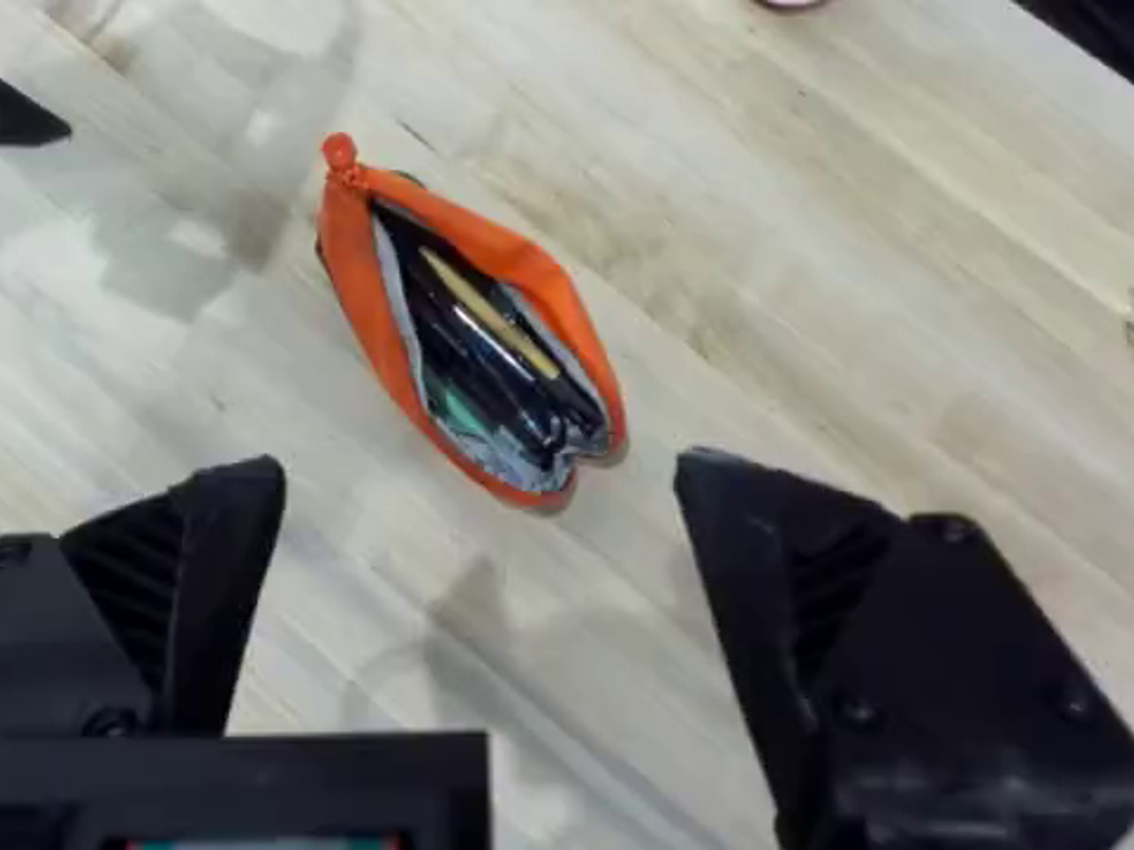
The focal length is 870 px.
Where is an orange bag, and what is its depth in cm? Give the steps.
Location: (457, 298)
Edges: (328, 163), (585, 456)
Size in the image = sqrt((585 - 328)^2 + (456 - 163)^2) = 390 px
Actual size: about 21.4 cm
Distance = focal length * actual size / size in the image = 870 * 21.4 / 390 = 47.7 cm
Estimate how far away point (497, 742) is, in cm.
49.8
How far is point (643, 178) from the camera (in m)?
0.546
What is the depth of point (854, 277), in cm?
53.3
